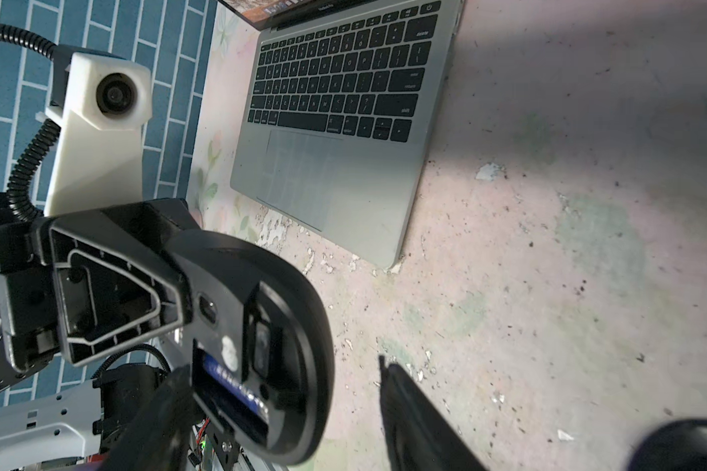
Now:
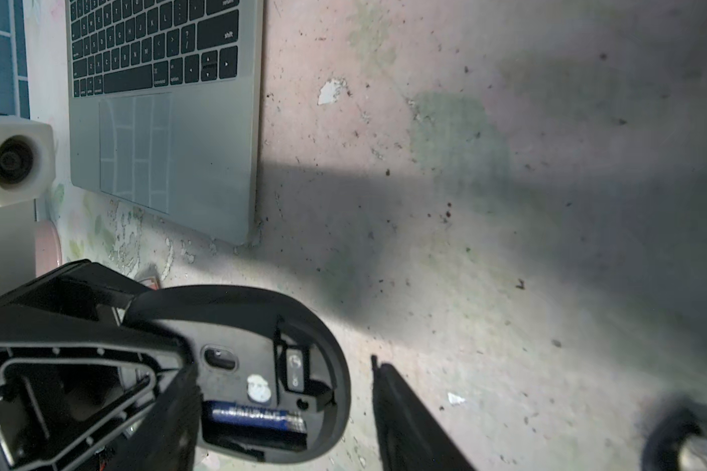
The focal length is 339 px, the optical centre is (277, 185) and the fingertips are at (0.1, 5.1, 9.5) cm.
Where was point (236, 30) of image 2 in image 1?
[413, 109]
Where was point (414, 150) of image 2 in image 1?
[559, 233]
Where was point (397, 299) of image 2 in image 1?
[522, 344]
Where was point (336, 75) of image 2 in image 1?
[497, 161]
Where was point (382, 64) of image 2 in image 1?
[540, 162]
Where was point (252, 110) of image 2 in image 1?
[415, 170]
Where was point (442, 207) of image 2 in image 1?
[577, 282]
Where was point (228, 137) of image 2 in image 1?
[388, 184]
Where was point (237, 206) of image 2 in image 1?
[386, 239]
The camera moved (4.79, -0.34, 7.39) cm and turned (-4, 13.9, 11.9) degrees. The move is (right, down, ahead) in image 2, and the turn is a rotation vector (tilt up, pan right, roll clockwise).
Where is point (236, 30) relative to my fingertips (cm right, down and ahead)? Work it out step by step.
Same point in image 1: (413, 109)
Lens distortion: small
With the camera's turn undone = (413, 109) rotated by (4, -13.9, -11.9) degrees = (307, 72)
Disparity in x = 307 − 236 = 71 px
Pixels from centre = 307 − 277 = 30 px
Depth = (focal length × move right − pixels from centre × move ahead) ÷ disparity = (339 × 4.79 − 30 × 7.39) ÷ 71 = (1623.81 − 221.7) ÷ 71 = 1402.11 ÷ 71 = 19.7 cm
Right of the camera ≈ -2.4 cm
Down from the camera ≈ -8.4 cm
From the fingertips = (right, down, depth) − fingertips = (-2.4, -8.4, 19.7) − (0.1, 5.1, 9.5) = (-2.5, -13.5, 10.2) cm
If I closed now, would that point be between the fingertips? no
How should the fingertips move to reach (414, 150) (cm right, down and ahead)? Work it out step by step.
Same point in image 1: (559, 233)
Lens distortion: small
With the camera's turn undone = (559, 233) rotated by (4, -13.9, -11.9) degrees = (442, 161)
Disparity in x = 442 − 414 = 28 px
Pixels from centre = 442 − 277 = 165 px
Depth = (focal length × move right − pixels from centre × move ahead) ÷ disparity = (339 × 4.79 − 165 × 7.39) ÷ 28 = (1623.81 − 1219.35) ÷ 28 = 404.46 ÷ 28 = 14.4 cm
Right of the camera = (x − centre x) × depth ÷ focal length = (414 − 277) × 14.4 ÷ 339 = 5.8 cm
Down from the camera = (y − centre y) × depth ÷ focal length = (150 − 185) × 14.4 ÷ 339 = -1.5 cm
From the fingertips = (right, down, depth) − fingertips = (5.8, -1.5, 14.4) − (0.1, 5.1, 9.5) = (5.7, -6.6, 4.9) cm
If I closed now, would that point be between the fingertips? no
